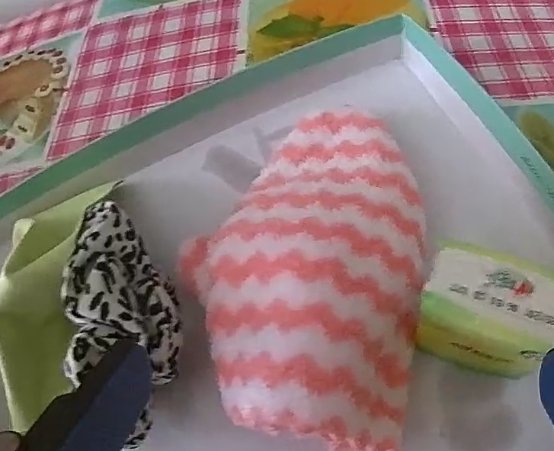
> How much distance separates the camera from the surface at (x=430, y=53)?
approx. 21.8 cm
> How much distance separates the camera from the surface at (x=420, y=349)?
approx. 17.0 cm
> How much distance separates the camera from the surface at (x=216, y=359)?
approx. 15.7 cm
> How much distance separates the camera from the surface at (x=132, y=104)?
approx. 27.4 cm
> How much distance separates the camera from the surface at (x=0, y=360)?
approx. 17.3 cm
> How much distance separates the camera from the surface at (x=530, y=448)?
approx. 14.7 cm
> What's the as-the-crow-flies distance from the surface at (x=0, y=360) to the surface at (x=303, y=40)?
approx. 23.9 cm
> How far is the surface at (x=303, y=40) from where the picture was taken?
approx. 26.9 cm
